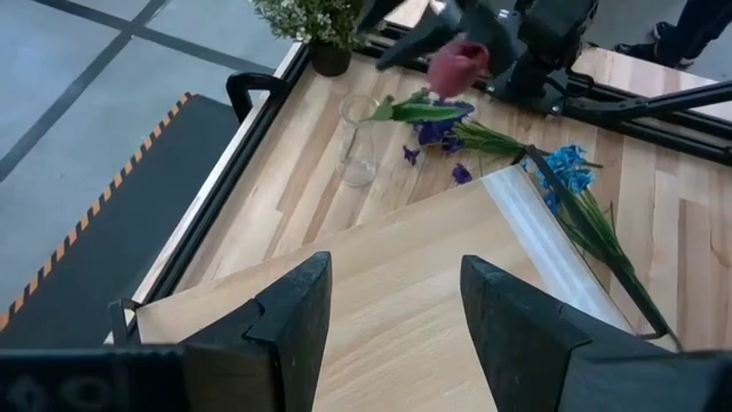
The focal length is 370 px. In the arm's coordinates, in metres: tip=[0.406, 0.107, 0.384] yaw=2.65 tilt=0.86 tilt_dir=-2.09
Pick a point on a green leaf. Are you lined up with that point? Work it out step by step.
Green leaf: pixel (410, 112)
Going straight down, the gripper lands at: (373, 365)
Offset right in the image ~ 0.035 m
Offset up in the image ~ 0.219 m
Image right, in the arm's axes = (cos(yaw), sin(yaw)) = (cos(2.65), sin(2.65)) = (-0.882, 0.472)
Image up, in the arm's axes = (-sin(yaw), cos(yaw)) = (-0.472, -0.882)
Move = offset right * image right + offset up * image up = 0.035 * (-0.882, 0.472) + 0.219 * (-0.472, -0.882) = (-0.134, -0.177) m
New position = tip + move = (0.406, 0.107) + (-0.134, -0.177) = (0.272, -0.070) m
Distance to move = sqrt((-0.134)**2 + (-0.177)**2) = 0.222 m
Lined up (within 0.02 m)? 0.222 >= 0.02, so no
